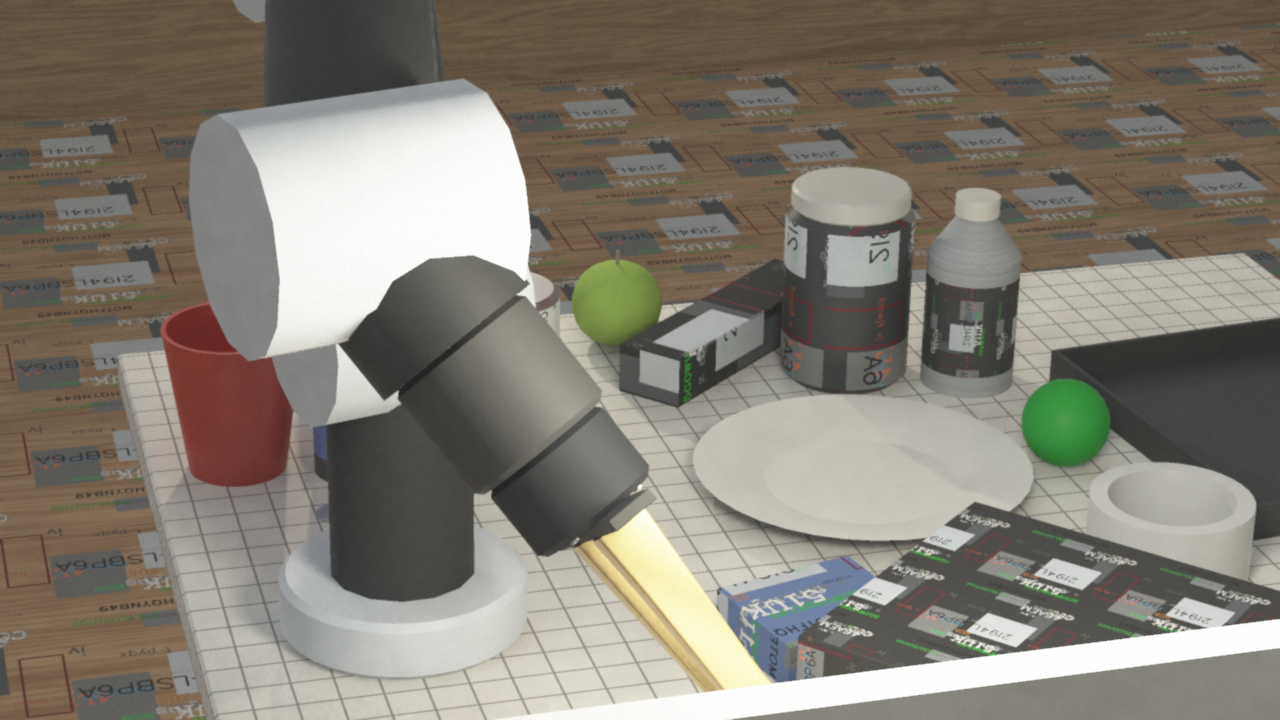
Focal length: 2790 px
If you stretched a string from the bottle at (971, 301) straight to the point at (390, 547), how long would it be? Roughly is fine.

0.5 m

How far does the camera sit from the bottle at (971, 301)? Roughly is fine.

1.9 m

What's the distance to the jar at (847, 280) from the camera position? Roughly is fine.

1.9 m

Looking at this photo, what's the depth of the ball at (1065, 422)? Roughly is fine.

1.8 m

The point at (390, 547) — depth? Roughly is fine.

1.5 m

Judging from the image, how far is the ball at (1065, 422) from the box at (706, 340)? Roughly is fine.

0.3 m

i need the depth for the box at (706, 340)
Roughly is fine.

1.9 m

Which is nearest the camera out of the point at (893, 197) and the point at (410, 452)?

The point at (410, 452)

